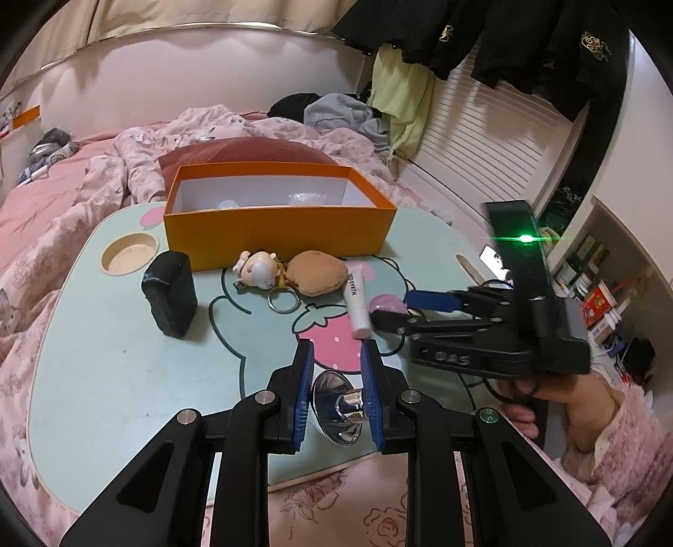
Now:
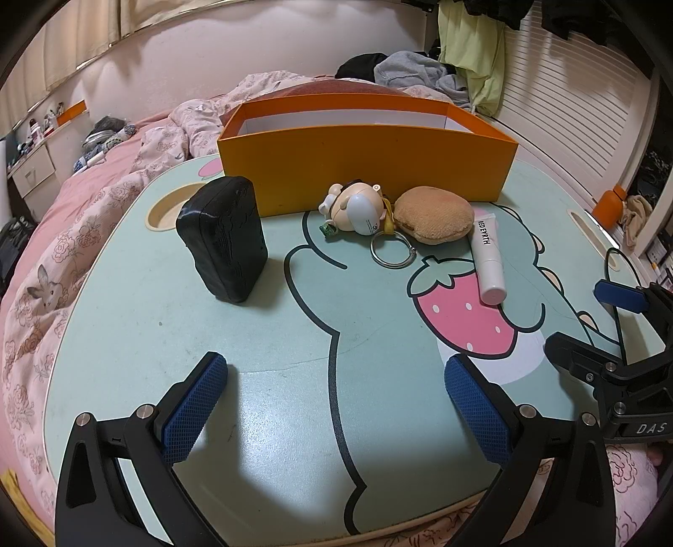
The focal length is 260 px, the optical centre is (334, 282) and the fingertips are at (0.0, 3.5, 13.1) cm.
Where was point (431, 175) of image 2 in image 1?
[320, 238]
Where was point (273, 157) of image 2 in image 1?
[201, 230]
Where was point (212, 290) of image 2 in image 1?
[162, 328]
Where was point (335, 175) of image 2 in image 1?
[246, 240]
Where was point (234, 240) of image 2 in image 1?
[178, 296]
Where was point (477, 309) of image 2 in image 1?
[344, 341]
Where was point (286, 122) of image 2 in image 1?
[214, 186]
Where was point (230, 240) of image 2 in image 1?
[176, 297]
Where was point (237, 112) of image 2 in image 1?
[176, 177]
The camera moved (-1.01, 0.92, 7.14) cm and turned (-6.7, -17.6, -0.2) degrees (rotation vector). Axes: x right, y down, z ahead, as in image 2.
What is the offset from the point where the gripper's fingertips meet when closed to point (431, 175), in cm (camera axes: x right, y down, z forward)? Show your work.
Match in image 1: (320, 238)
Lens distortion: too large to triangulate
Estimated depth: about 17.5 cm
Right of the camera: about 7.3 cm
Down from the camera: about -8.1 cm
From the fingertips = (right, down, depth) - fingertips = (7.3, -8.1, 17.5) - (0.0, 3.5, 13.1) = (7.3, -11.6, 4.4) cm
Would the fingertips close on that exact spot? no
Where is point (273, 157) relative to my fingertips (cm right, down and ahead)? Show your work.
Match in image 1: (201, 230)
Lens distortion: too large to triangulate
Estimated depth: about 14.8 cm
Right of the camera: about -3.9 cm
Down from the camera: about -7.9 cm
From the fingertips = (right, down, depth) - fingertips = (-3.9, -7.9, 14.8) - (0.0, 3.5, 13.1) = (-3.9, -11.4, 1.7) cm
Would the fingertips close on that exact spot? no
